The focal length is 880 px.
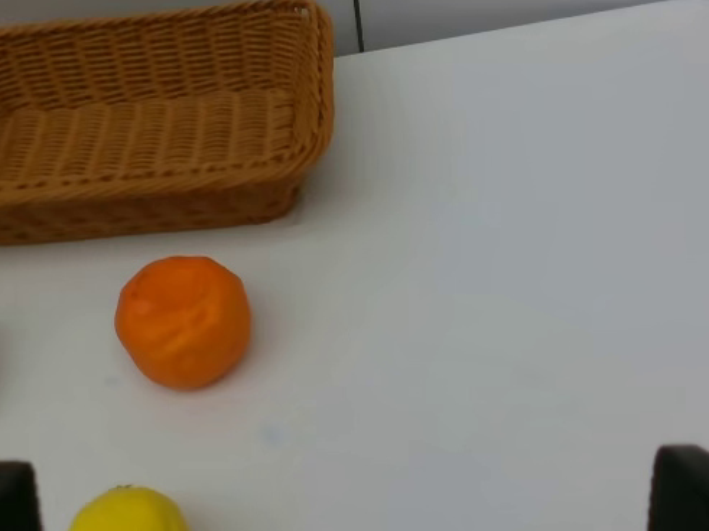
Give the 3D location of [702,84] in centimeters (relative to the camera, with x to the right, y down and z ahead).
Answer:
(24.1, -12.6, 62.9)

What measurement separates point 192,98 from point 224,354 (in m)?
0.28

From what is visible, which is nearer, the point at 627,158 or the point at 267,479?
the point at 267,479

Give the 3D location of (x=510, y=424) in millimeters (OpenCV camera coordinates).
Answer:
(78, 80, 444)

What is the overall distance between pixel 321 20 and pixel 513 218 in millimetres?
186

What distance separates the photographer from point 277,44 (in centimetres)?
63.8

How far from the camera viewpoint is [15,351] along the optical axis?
50.4 centimetres

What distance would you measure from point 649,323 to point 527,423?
0.09 m

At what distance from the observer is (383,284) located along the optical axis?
20.37 inches

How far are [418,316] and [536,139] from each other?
0.18m

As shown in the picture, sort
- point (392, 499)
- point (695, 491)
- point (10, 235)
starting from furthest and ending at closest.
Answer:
point (10, 235) → point (392, 499) → point (695, 491)

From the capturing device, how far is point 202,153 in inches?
24.43

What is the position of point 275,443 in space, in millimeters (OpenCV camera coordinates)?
(-40, 91, 446)

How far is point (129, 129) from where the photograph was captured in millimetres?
645

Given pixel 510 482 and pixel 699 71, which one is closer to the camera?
pixel 510 482

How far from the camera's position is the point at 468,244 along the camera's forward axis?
0.54m

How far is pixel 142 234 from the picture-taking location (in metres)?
0.56

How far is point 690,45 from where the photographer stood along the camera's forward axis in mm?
663

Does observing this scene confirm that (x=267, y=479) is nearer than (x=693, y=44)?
Yes

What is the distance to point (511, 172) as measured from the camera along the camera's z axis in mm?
578

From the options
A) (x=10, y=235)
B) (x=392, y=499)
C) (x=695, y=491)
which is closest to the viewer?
(x=695, y=491)

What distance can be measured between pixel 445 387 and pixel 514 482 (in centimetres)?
6.3

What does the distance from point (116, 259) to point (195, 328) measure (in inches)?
5.36
